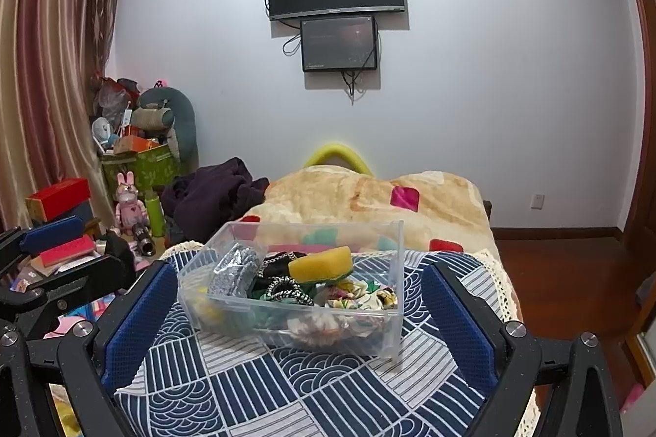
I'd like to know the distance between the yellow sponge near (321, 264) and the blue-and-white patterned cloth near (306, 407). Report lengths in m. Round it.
0.15
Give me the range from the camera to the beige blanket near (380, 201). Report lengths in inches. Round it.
33
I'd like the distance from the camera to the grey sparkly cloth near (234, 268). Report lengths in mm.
320
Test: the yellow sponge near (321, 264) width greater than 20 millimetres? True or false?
True.
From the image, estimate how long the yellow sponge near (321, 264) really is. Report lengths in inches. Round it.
3
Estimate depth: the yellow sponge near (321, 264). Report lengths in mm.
300
